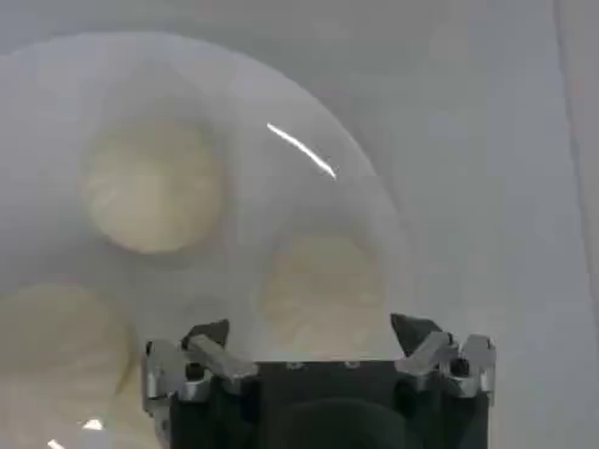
Which sits in front relative to the camera, the spot at (21, 247) or the spot at (271, 50)?
Answer:
spot at (21, 247)
Taking 53 centimeters as the threshold, is the spot at (258, 121) beyond it from the camera? (yes/no)
Answer:
No
Can you tell how far the spot at (89, 220) is from the camera (centimeters)? Leave out the unit.
Answer:
22.9
How far back from the lens is the spot at (59, 229) (centimeters)? Leave out the unit.
Answer:
22.2
